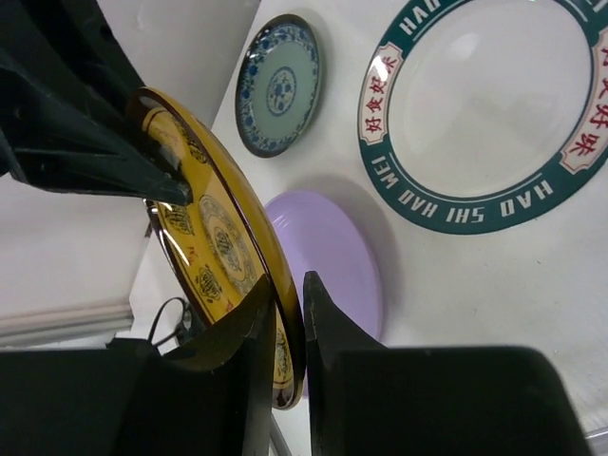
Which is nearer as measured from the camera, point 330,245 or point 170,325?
point 330,245

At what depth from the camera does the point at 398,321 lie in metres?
0.30

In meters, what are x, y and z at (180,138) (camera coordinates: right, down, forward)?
(-0.055, -0.040, 0.164)

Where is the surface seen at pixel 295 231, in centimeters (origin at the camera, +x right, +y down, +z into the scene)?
(-1.0, 0.1, 38.8)

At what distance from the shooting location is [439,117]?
0.877 feet

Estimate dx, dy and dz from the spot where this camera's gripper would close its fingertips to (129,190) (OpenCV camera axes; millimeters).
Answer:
(-85, -40, 41)

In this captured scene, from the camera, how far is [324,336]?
82 mm

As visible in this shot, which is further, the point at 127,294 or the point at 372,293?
the point at 127,294

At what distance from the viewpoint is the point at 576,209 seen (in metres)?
0.21

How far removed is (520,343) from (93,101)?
273mm

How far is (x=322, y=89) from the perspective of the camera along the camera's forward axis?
368 mm

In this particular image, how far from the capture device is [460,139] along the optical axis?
0.26m

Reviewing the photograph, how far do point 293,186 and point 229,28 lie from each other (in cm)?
30.0

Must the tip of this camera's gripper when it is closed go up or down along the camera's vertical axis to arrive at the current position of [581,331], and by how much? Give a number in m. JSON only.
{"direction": "down", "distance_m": 0.038}

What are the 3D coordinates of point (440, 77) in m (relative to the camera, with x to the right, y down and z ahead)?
(0.096, -0.109, 0.266)

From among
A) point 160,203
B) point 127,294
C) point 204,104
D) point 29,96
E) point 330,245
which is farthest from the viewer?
point 127,294

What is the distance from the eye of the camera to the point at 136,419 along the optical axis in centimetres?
3.3

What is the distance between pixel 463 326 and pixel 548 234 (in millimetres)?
84

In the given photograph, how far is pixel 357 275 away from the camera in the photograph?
32.8 centimetres

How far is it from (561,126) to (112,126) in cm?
23.6

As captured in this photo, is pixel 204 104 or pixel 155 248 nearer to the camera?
pixel 204 104

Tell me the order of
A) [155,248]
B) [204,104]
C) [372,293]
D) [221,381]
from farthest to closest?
[155,248] → [204,104] → [372,293] → [221,381]

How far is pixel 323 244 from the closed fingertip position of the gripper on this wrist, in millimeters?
213

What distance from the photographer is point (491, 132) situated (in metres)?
0.24

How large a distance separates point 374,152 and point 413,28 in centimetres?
9.3

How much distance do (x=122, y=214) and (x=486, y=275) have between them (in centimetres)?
61.3

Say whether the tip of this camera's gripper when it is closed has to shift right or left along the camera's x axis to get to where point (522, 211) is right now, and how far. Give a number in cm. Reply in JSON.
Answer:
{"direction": "right", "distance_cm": 13.2}
